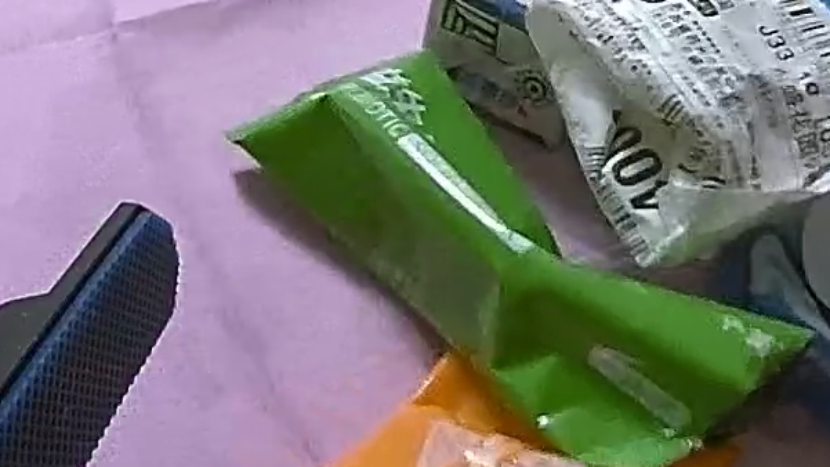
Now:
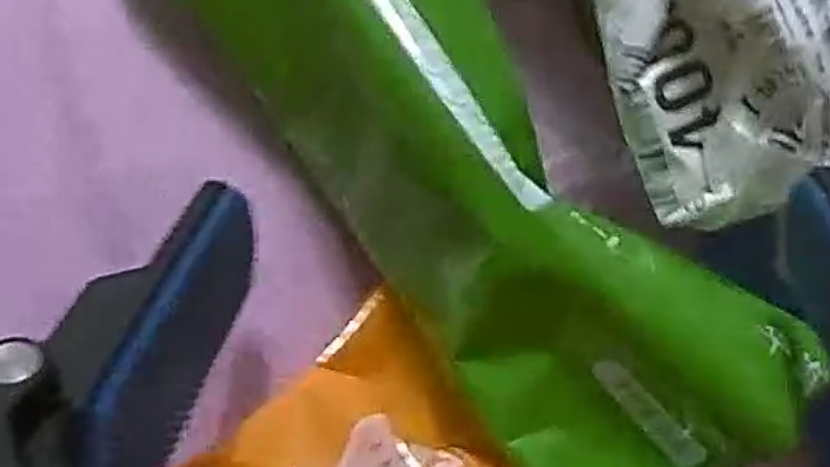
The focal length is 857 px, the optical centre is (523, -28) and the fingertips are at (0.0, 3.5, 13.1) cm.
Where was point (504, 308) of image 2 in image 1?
[513, 324]
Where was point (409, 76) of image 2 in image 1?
[434, 191]
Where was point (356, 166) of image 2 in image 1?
[417, 270]
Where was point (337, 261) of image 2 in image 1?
[418, 340]
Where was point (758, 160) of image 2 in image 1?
[695, 202]
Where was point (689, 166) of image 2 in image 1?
[651, 220]
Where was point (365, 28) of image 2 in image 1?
[402, 169]
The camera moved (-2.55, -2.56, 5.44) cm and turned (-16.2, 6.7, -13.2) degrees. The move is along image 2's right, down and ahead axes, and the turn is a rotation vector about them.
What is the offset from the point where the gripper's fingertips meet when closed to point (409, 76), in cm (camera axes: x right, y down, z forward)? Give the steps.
Same point in image 1: (434, 191)
Lens distortion: small
Without the rotation = (434, 191) rotated by (16.2, -6.7, 13.2) degrees = (315, -89)
Disparity in y = -89 - 76 = -165 px
Pixels from centre = -89 - (-28) = -61 px
Depth = (focal length * move down - pixels from centre * move ahead) / disparity = (857 * (-2.56) - (-61) * 5.44) / (-165) = (-2193.92 - (-331.84)) / (-165) = -1862.08 / (-165) = 11.3 cm
Right of the camera = (x - centre x) * depth / focal length = (409 - 523) * 11.3 / 857 = -1.5 cm
Down from the camera = (y - centre y) * depth / focal length = (76 - (-28)) * 11.3 / 857 = 1.4 cm
From the fingertips = (right, down, depth) - fingertips = (-1.5, 1.4, 11.3) - (0.0, 3.5, 13.1) = (-1.5, -2.1, -1.8) cm
Between the fingers? no
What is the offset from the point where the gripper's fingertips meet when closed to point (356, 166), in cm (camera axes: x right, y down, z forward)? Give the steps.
Same point in image 1: (417, 270)
Lens distortion: small
Without the rotation = (417, 270) rotated by (16.2, -6.7, 13.2) degrees = (285, -20)
Disparity in y = -20 - 166 = -186 px
Pixels from centre = -20 - (-28) = 8 px
Depth = (focal length * move down - pixels from centre * move ahead) / disparity = (857 * (-2.56) - 8 * 5.44) / (-186) = (-2193.92 - 43.52) / (-186) = -2237.44 / (-186) = 12.0 cm
Right of the camera = (x - centre x) * depth / focal length = (356 - 523) * 12.0 / 857 = -2.3 cm
Down from the camera = (y - centre y) * depth / focal length = (166 - (-28)) * 12.0 / 857 = 2.7 cm
From the fingertips = (right, down, depth) - fingertips = (-2.3, 2.7, 12.0) - (0.0, 3.5, 13.1) = (-2.3, -0.8, -1.1) cm
Between the fingers? maybe
